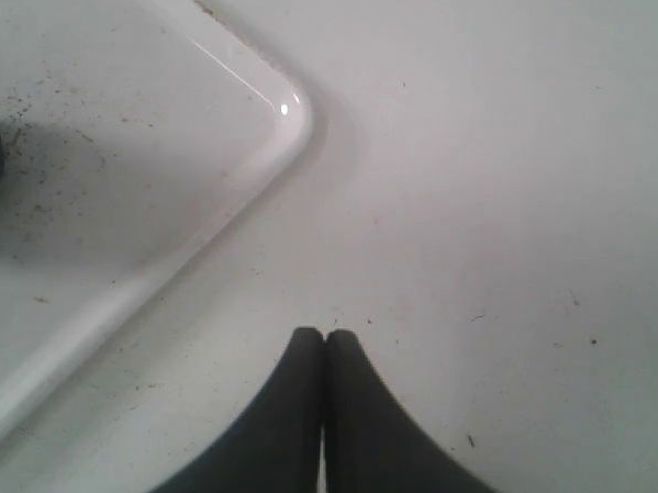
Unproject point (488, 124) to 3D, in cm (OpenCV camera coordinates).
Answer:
(8.5, -6.5, 29.0)

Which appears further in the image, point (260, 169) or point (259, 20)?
point (259, 20)

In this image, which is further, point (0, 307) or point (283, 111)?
point (283, 111)

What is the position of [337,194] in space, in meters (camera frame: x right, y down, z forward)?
(0.004, -0.025, 0.263)

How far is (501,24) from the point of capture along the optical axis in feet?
1.030

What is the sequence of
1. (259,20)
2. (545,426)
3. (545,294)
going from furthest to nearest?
1. (259,20)
2. (545,294)
3. (545,426)

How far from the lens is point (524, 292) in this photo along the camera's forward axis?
26.1cm

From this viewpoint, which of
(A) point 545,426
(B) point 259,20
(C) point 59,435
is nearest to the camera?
(C) point 59,435

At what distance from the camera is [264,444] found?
75 mm

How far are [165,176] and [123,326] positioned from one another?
0.232 ft

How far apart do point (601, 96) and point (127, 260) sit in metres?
0.268

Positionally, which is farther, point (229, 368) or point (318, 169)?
point (318, 169)

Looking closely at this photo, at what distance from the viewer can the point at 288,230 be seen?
0.253 metres

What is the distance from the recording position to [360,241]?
0.257 meters

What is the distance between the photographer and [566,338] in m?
0.257

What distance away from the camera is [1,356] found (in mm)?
217

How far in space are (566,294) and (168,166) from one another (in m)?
0.199

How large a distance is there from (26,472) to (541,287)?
232mm

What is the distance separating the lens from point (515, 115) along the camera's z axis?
0.294 meters

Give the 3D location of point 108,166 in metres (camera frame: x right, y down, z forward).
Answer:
(-0.102, -0.037, 0.249)

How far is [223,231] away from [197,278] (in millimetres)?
25

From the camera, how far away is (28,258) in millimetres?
230
